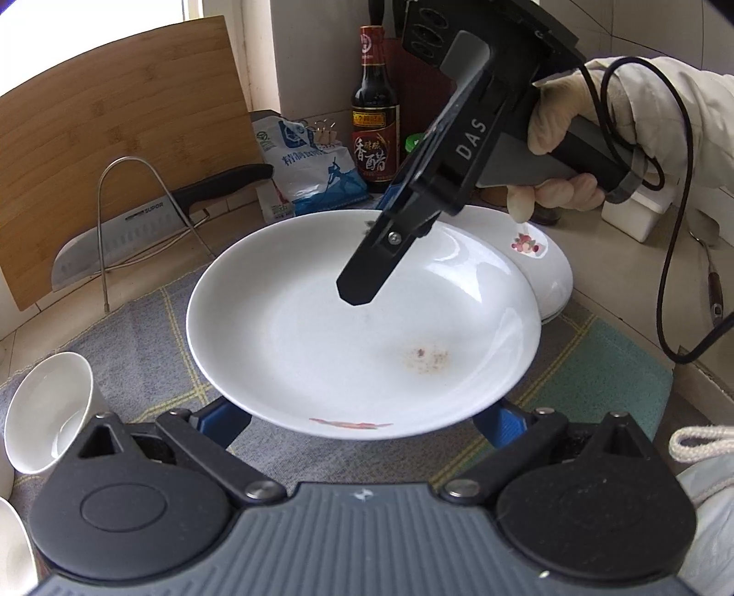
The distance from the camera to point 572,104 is 0.14 m.
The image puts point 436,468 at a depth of 0.20 m.
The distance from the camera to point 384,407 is 0.14 m.
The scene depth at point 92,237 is 0.28 m.
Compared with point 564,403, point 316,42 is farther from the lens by 0.16 m.
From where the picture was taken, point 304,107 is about 0.44 m away.
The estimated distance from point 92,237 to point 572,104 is 0.43 m.
